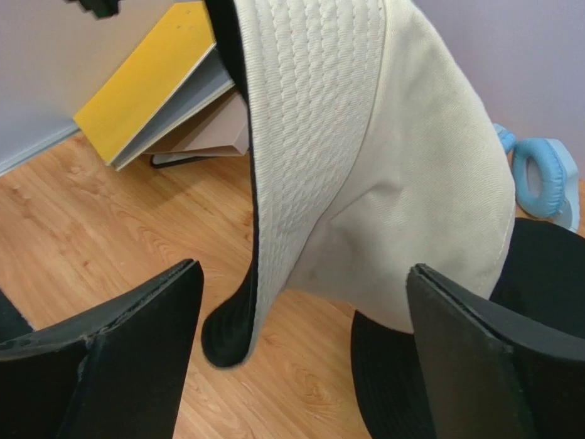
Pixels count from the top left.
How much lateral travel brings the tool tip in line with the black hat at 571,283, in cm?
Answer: Right by 17.6 cm.
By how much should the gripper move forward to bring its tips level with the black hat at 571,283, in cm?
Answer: Roughly 5.8 cm.
